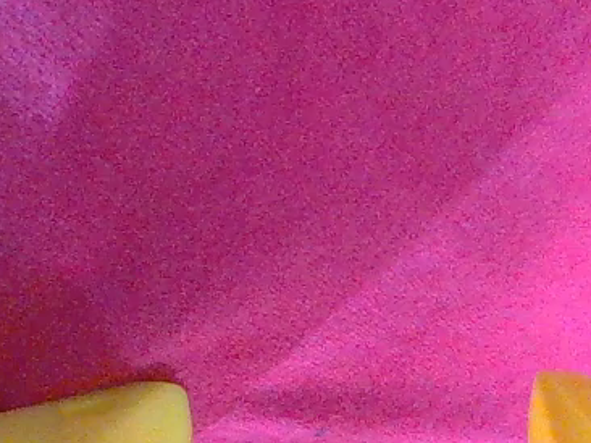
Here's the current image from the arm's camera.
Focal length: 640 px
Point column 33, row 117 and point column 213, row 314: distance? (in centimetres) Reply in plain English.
Estimated: 3.5 cm.

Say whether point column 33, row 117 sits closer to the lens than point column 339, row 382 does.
Yes.

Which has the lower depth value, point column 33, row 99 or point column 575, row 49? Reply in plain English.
Pretty sure it's point column 33, row 99.

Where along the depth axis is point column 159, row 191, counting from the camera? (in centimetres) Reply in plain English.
I'd say 7.6 cm.

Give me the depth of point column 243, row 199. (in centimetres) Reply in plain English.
I'd estimate 8.1 cm.

